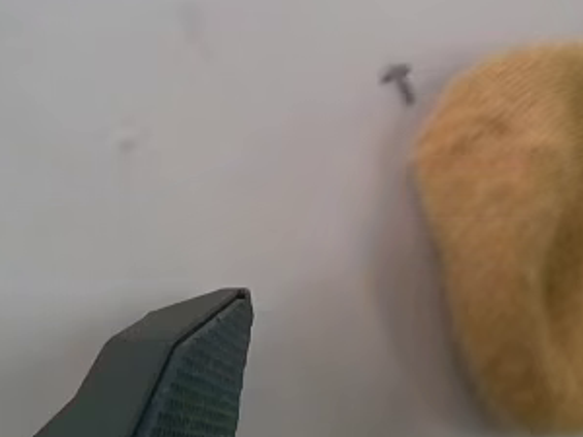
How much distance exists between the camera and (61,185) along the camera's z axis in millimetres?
109

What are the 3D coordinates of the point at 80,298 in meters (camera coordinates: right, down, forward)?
(-0.026, 0.010, 0.102)

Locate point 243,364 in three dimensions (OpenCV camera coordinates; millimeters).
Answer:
(-6, 19, 103)

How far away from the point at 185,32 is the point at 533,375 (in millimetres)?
77

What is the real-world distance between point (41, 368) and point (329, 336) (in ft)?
0.13

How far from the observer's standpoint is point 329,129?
5.11 inches

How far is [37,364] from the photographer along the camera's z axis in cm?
9.6

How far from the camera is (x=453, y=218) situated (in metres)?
0.12

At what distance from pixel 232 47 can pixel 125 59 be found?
18 mm

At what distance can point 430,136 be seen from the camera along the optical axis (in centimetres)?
13.2

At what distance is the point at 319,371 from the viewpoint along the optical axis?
0.11 meters

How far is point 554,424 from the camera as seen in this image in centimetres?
11.2

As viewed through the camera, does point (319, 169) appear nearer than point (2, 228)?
No

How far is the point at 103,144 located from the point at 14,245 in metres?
0.02

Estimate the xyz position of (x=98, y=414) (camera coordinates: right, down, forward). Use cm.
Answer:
(-1.7, 1.8, 7.2)

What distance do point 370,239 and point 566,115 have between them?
4.2cm

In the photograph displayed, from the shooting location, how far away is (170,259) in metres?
0.11

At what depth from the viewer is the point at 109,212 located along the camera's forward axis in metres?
0.11
